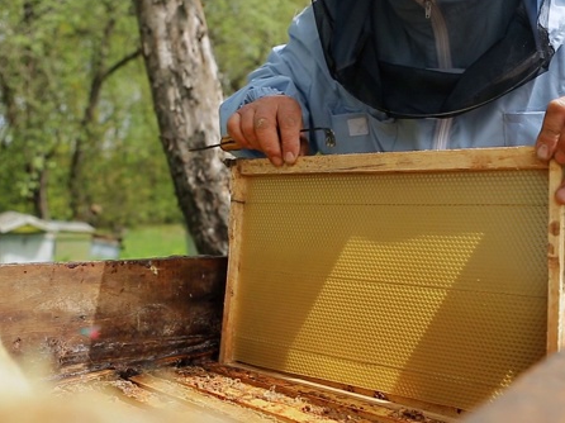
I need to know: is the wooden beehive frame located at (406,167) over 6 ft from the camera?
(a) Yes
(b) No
b
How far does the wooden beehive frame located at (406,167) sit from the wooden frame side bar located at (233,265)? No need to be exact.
1 ft
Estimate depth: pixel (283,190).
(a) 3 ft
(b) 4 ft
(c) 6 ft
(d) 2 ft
b
